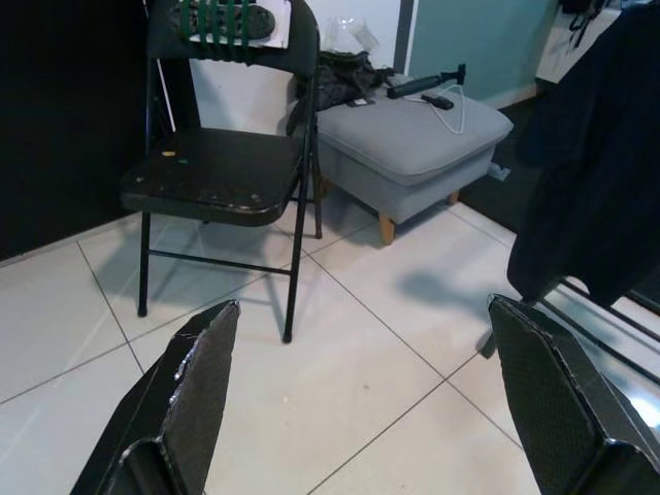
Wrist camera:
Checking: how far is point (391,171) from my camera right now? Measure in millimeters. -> 1011 millimeters
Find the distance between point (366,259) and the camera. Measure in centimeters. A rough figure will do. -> 119 centimeters
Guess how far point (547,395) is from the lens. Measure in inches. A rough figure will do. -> 3 inches
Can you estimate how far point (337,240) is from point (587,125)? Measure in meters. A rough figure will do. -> 0.74 meters
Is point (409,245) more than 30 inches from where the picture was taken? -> Yes
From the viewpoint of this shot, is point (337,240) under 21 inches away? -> No
